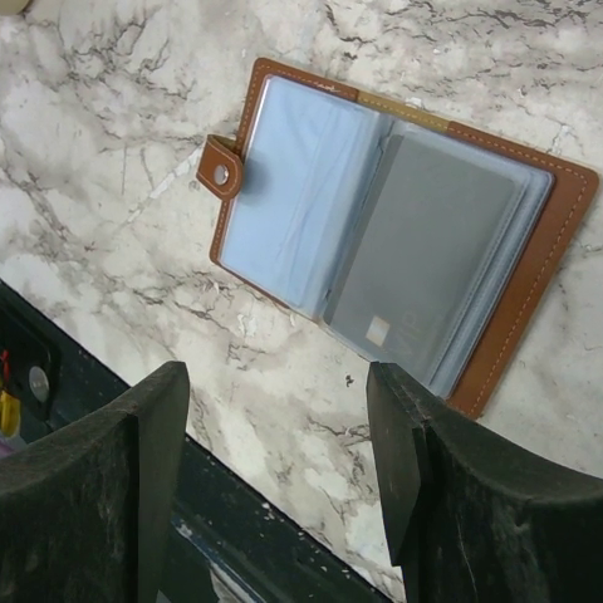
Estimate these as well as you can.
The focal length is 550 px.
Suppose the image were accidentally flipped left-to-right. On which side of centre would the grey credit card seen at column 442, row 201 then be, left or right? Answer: left
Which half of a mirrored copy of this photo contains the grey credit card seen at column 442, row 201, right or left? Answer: left
